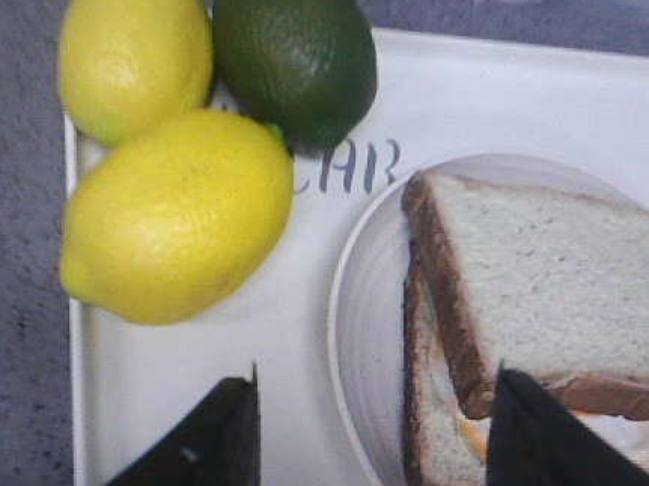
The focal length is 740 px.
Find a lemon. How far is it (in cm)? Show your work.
Location: (179, 214)
Endpoints: (87, 301), (267, 130)
Size in the image = √((267 - 87)² + (301 - 130)²) = 248 px
Real size ≈ 8.5 cm
Distance = focal length × real size / size in the image = 740 × 8.5 / 248 = 25.4 cm
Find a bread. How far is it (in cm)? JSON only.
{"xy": [628, 328], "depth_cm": 28.5}
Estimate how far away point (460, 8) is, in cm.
40.9
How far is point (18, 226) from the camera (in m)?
0.275
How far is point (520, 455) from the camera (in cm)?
10.2
